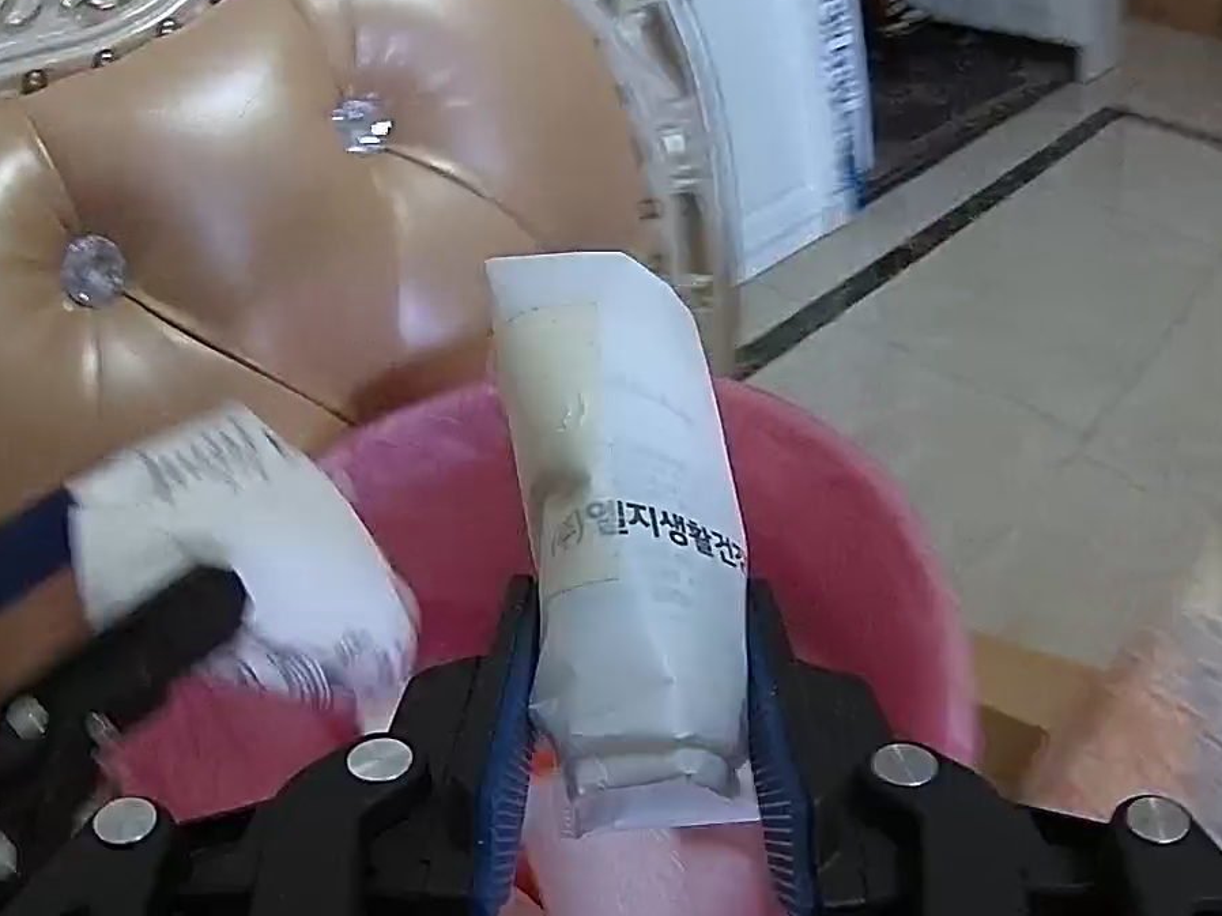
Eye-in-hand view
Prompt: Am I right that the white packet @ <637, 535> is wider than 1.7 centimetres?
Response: yes

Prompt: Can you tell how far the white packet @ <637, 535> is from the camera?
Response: Roughly 0.105 metres from the viewpoint.

